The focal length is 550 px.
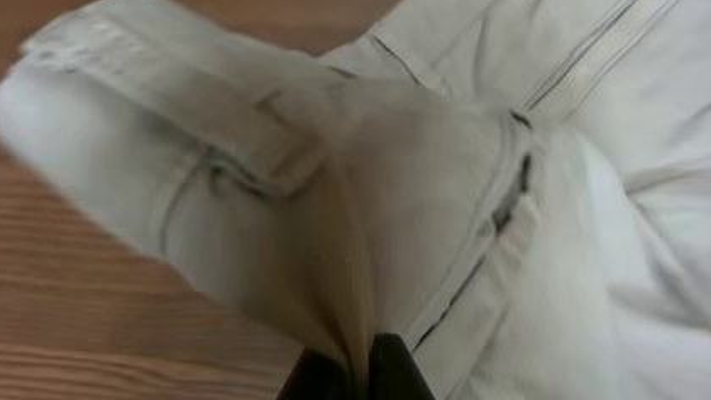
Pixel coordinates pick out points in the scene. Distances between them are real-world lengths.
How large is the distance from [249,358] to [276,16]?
0.212m

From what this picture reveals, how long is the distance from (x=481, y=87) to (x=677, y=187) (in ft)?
0.415

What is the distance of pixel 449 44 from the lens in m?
0.324

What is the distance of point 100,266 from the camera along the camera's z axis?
1.156ft

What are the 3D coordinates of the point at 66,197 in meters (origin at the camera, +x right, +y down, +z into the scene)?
(-0.178, -0.002, 0.340)

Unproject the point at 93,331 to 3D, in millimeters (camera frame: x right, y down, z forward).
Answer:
(-166, 83, 355)

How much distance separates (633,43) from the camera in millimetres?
315

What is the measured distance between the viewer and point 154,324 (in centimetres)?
35.2

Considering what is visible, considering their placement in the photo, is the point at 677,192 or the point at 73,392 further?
the point at 73,392

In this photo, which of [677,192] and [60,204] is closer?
[677,192]

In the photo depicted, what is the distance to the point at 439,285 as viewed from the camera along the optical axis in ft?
0.997

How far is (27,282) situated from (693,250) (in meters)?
0.406

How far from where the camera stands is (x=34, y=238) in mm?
355

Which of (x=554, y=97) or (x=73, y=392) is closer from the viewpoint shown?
(x=554, y=97)

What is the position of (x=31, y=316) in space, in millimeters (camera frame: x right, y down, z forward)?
(-208, 74, 358)

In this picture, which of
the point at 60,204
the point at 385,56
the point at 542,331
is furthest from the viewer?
the point at 60,204

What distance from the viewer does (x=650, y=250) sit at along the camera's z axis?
30.8 centimetres

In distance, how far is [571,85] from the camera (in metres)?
0.319

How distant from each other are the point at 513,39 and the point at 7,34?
320 mm

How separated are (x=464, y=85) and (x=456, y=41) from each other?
0.027m

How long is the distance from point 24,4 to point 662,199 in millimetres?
411

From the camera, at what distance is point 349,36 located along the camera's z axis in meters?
0.329

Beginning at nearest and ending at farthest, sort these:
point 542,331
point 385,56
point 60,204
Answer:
1. point 542,331
2. point 385,56
3. point 60,204
